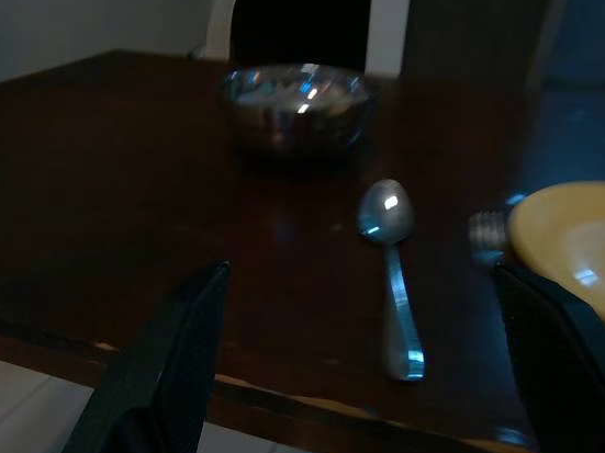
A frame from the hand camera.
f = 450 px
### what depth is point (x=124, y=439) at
Roughly 6.7 cm.

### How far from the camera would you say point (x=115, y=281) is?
Roughly 26.9 cm.

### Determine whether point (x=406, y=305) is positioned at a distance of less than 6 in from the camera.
Nope.

